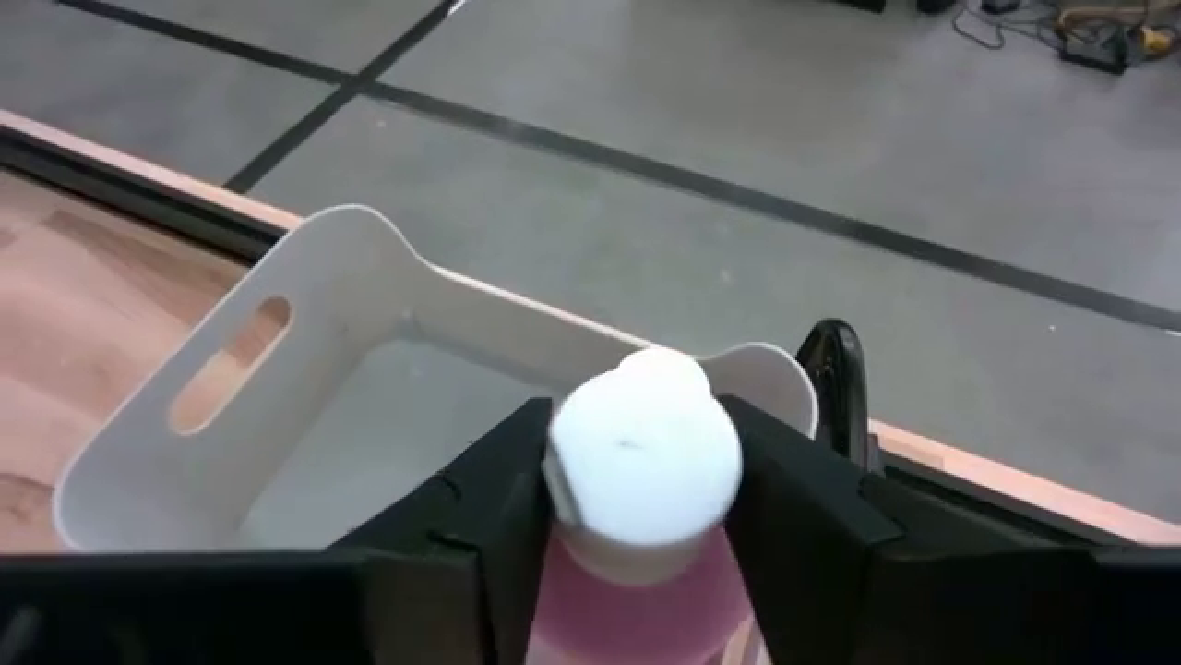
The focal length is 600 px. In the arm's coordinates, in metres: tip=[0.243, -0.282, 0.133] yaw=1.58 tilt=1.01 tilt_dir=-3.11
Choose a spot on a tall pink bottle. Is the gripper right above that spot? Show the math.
Tall pink bottle: pixel (635, 553)
Going straight down, the gripper lands at: (645, 429)
Error right in the image ≈ -0.003 m
Error up in the image ≈ -0.026 m
Image right, in the arm's axes = (cos(yaw), sin(yaw)) = (cos(1.58), sin(1.58)) = (-0.009, 1.000)
Image up, in the arm's axes = (-sin(yaw), cos(yaw)) = (-1.000, -0.009)
Move = error right × image right + error up × image up = -0.003 × (-0.009, 1.000) + (-0.026) × (-1.000, -0.009) = (0.026, -0.003) m
Goal = tip + move = (0.243, -0.282) + (0.026, -0.003) = (0.269, -0.285) m
Distance to move = √(0.026² + (-0.003)²) = 0.026 m
Lined up (within 0.02 m)? 0.026 ≥ 0.02, so no
